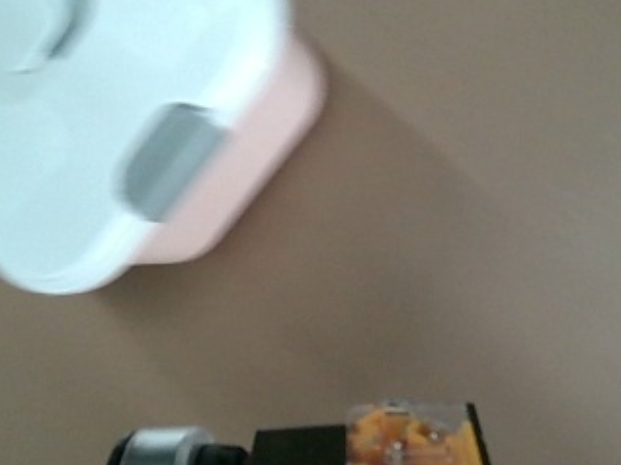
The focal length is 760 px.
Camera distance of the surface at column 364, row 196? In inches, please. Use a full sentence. Measured from the camera, the surface at column 364, row 196 is 21.2 in away.
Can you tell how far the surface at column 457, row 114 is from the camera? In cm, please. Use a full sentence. Along the camera's viewing axis, the surface at column 457, row 114 is 52.1 cm out.
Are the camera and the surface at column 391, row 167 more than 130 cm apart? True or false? False
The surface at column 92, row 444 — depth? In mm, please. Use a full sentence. The z-distance from the camera to the surface at column 92, row 444 is 601 mm.
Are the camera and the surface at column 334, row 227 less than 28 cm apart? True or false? False
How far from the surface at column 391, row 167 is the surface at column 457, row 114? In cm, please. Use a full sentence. The direct distance between the surface at column 457, row 114 and the surface at column 391, row 167 works out to 5.9 cm.
